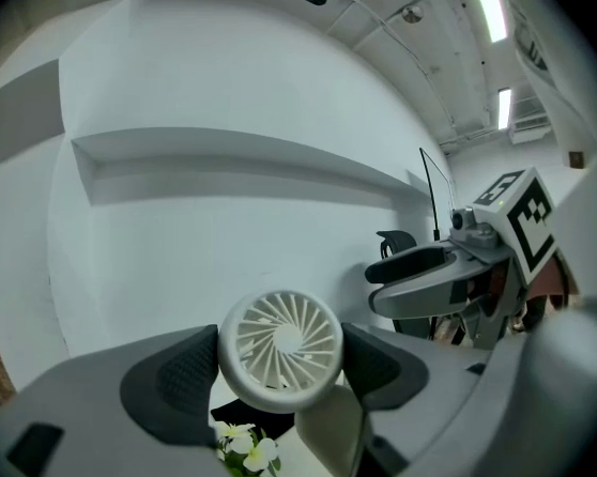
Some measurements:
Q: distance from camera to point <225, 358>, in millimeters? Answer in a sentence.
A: I'd say 55 millimetres.
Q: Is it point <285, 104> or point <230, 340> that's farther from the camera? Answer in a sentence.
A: Point <285, 104> is further away.
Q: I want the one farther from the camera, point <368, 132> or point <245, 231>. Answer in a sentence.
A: I think point <368, 132>.
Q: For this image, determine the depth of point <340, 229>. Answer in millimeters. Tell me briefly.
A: 804 millimetres or so.
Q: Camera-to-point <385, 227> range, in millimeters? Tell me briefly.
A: 1057 millimetres.
